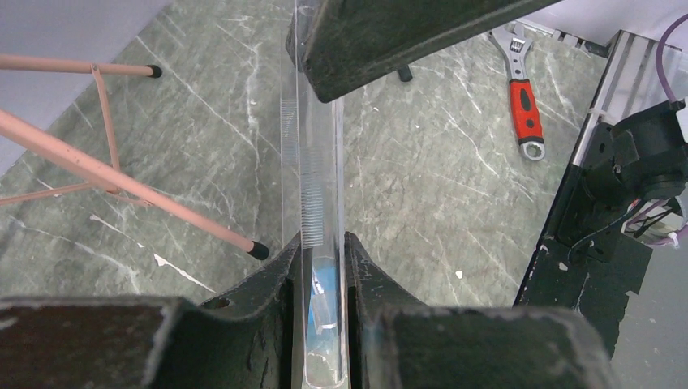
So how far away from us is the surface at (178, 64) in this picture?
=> Approx. 56.7cm
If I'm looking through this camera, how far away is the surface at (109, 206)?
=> Approx. 48.5cm
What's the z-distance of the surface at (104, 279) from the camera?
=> Approx. 45.0cm
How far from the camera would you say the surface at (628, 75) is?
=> Approx. 53.6cm
